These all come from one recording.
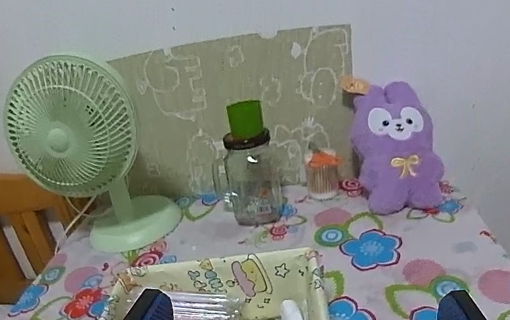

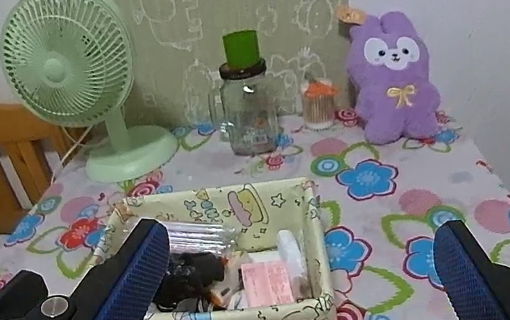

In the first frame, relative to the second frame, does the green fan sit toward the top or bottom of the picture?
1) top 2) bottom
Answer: 2
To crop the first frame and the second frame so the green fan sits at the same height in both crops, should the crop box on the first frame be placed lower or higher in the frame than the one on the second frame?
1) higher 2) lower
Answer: 2
